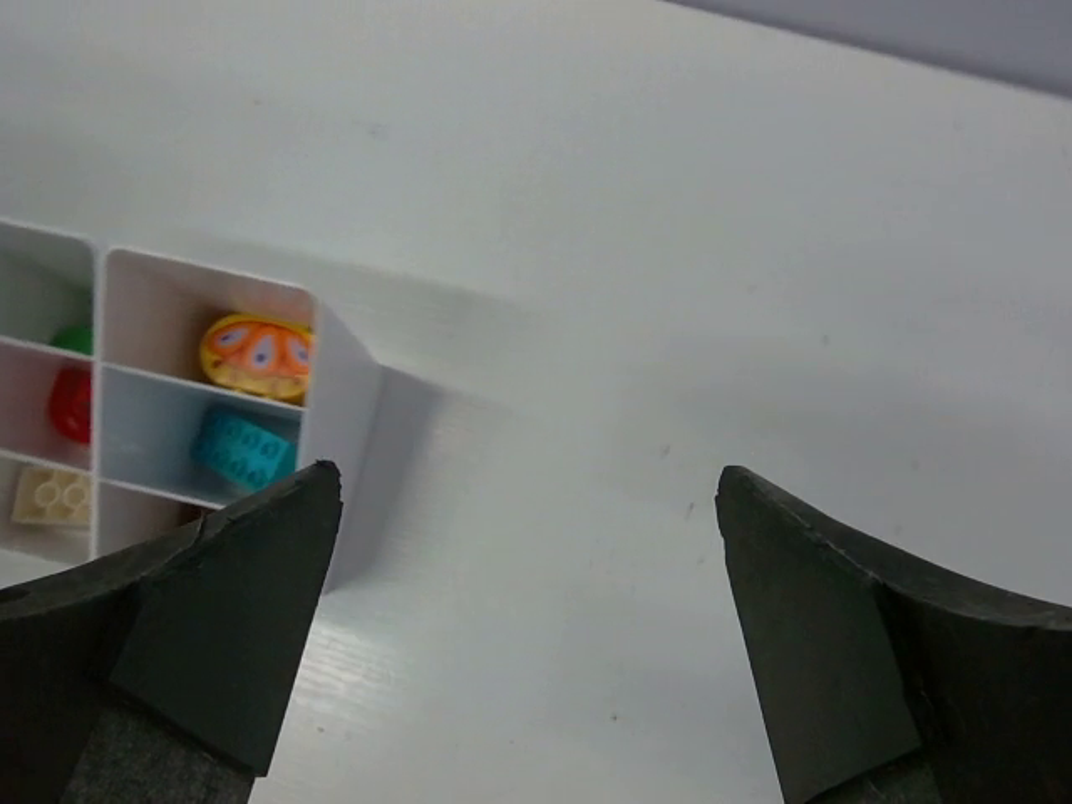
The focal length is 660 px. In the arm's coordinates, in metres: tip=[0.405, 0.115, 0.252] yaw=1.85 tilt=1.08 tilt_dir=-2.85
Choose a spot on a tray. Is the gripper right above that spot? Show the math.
Tray: pixel (342, 438)
Going straight down, the gripper lands at: (552, 513)
Offset right in the image: about -0.106 m
Offset up in the image: about 0.036 m
Image right, in the arm's axes = (cos(yaw), sin(yaw)) = (cos(1.85), sin(1.85)) = (-0.276, 0.961)
Image up, in the arm's axes = (-sin(yaw), cos(yaw)) = (-0.961, -0.276)
Move = offset right * image right + offset up * image up = -0.106 * (-0.276, 0.961) + 0.036 * (-0.961, -0.276) = (-0.005, -0.112) m
Target = tip + move = (0.405, 0.115) + (-0.005, -0.112) = (0.400, 0.003) m
Distance to move = sqrt((-0.005)^2 + (-0.112)^2) = 0.112 m
Lined up (within 0.02 m)? 0.112 >= 0.02, so no
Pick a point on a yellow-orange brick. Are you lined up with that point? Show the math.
Yellow-orange brick: pixel (257, 350)
Going straight down, the gripper lands at: (552, 513)
Offset right in the image: about -0.149 m
Offset up in the image: about 0.079 m
Image right, in the arm's axes = (cos(yaw), sin(yaw)) = (cos(1.85), sin(1.85)) = (-0.276, 0.961)
Image up, in the arm's axes = (-sin(yaw), cos(yaw)) = (-0.961, -0.276)
Move = offset right * image right + offset up * image up = -0.149 * (-0.276, 0.961) + 0.079 * (-0.961, -0.276) = (-0.035, -0.165) m
Target = tip + move = (0.405, 0.115) + (-0.035, -0.165) = (0.370, -0.050) m
Distance to move = sqrt((-0.035)^2 + (-0.165)^2) = 0.169 m
Lined up (within 0.02 m)? 0.169 >= 0.02, so no
